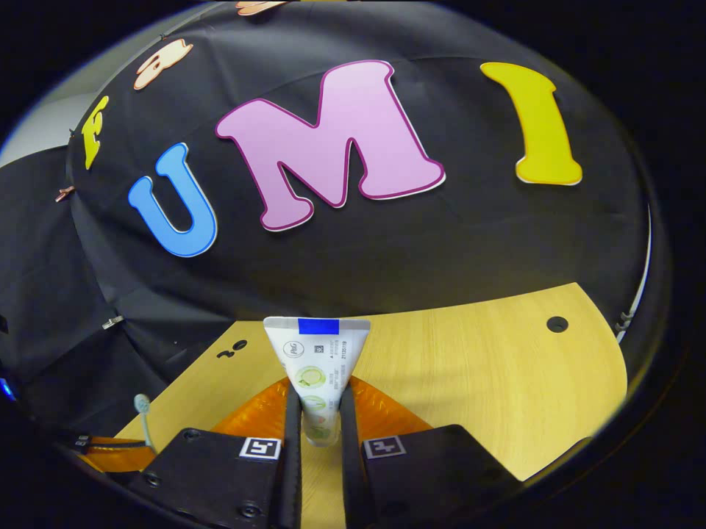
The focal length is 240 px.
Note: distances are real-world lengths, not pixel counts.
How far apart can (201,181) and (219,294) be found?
0.41 meters

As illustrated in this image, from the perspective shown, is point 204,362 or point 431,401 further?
point 204,362

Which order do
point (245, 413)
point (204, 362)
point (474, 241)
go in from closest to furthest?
point (245, 413) < point (474, 241) < point (204, 362)

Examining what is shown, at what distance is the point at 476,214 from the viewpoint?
1.243 ft

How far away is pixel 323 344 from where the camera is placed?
102mm

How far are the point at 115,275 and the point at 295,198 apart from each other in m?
0.90

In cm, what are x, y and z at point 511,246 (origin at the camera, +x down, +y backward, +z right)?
(-4.3, -39.8, 32.2)

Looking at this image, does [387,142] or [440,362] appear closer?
[387,142]

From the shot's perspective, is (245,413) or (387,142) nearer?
(245,413)

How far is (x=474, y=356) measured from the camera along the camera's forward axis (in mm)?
363

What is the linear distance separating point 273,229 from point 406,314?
382 mm

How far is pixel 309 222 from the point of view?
0.44 metres

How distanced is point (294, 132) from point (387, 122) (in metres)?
0.16

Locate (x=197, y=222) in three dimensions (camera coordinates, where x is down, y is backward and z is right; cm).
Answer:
(-12.0, -46.7, -36.6)

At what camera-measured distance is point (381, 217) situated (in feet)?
1.36

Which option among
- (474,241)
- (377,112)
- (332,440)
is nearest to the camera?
(332,440)

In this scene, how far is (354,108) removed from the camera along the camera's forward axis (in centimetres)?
30.4

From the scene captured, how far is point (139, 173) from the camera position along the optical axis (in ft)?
1.28

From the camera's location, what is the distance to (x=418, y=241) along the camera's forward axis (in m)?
0.43

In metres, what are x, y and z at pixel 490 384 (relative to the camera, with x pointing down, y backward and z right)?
(0.214, -0.290, 0.235)

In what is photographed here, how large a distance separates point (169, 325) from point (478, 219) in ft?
3.52

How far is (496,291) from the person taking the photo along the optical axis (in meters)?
0.47

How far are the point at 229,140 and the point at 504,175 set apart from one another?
508mm
